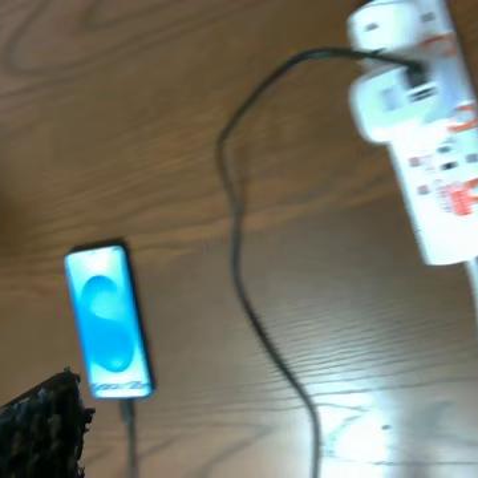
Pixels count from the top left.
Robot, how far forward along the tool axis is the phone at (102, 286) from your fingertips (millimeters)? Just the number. 299
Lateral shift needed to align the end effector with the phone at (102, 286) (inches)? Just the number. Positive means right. -7.2
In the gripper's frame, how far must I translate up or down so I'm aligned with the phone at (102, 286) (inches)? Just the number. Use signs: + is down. 6.0
